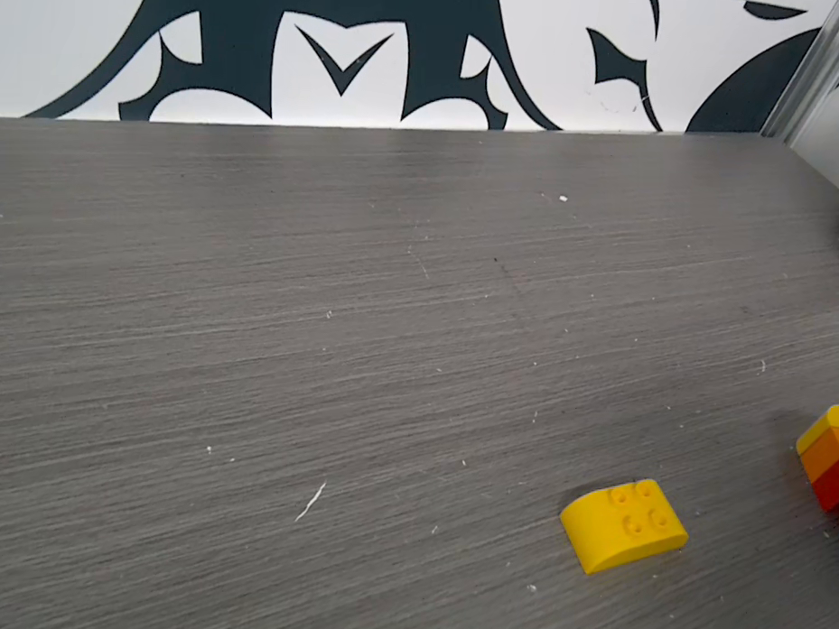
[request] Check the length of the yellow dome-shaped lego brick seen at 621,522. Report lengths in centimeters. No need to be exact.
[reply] about 6 centimeters
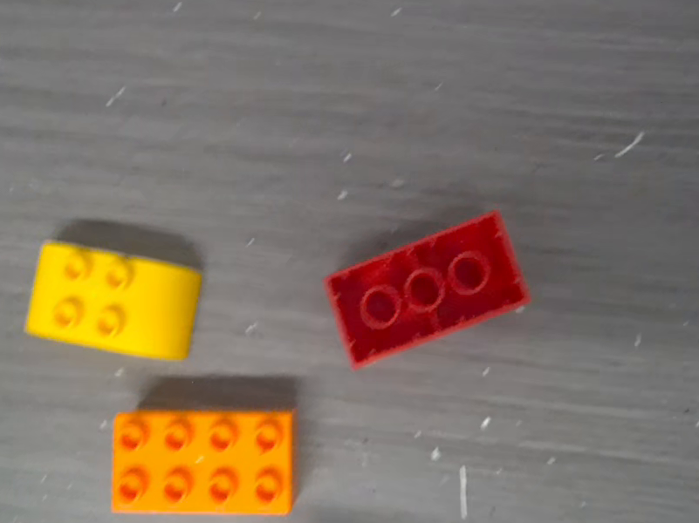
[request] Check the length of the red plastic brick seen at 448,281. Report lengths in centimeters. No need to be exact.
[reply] about 6 centimeters
